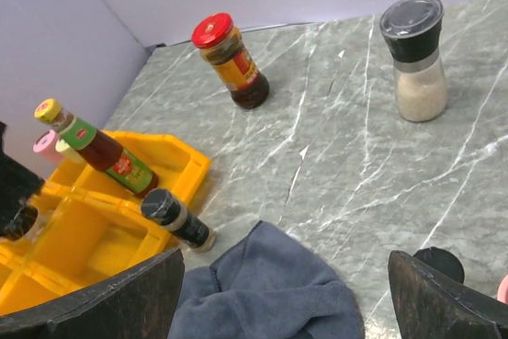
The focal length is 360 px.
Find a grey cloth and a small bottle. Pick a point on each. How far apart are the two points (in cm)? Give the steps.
Grey cloth: pixel (267, 316), depth: about 37.9 cm
Small bottle: pixel (217, 37), depth: about 49.1 cm
Gap across the image: about 35.8 cm
Depth gap = 49.1 - 37.9 = 11.2 cm
Straight-line distance = sqrt(gap across the image^2 + depth gap^2) = sqrt(35.8^2 + 11.2^2) = 37.5 cm
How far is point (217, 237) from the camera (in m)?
0.49
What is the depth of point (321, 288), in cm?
36.7
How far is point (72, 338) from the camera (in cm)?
7.9
